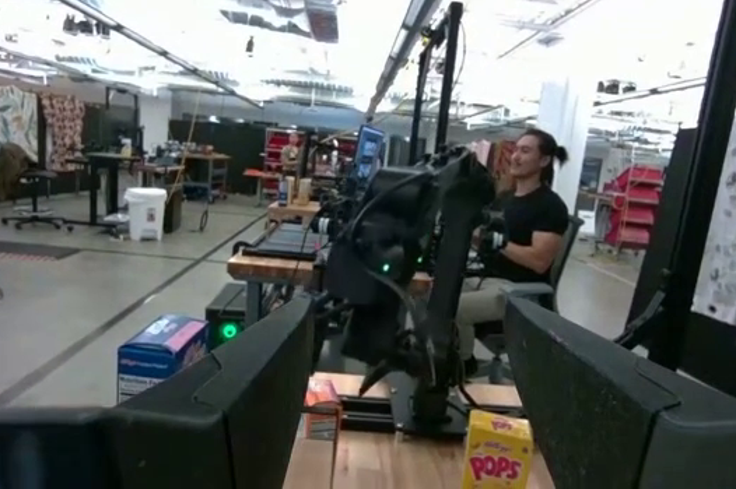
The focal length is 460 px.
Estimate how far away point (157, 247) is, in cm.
504.1
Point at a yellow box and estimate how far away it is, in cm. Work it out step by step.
Location: (500, 435)
Edges: (466, 449), (532, 454)
Apparent size = √((532 - 466)² + (454 - 449)²) = 66 px
True size ≈ 7.6 cm
Distance from the camera = focal length · true size / apparent size = 460 · 7.6 / 66 = 53.0 cm
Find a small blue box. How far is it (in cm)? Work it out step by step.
Location: (170, 344)
Edges: (118, 375), (206, 322)
Apparent size = √((206 - 118)² + (375 - 322)²) = 103 px
True size ≈ 7.7 cm
Distance from the camera = focal length · true size / apparent size = 460 · 7.7 / 103 = 34.4 cm
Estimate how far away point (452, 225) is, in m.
0.69
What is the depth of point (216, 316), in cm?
219.3
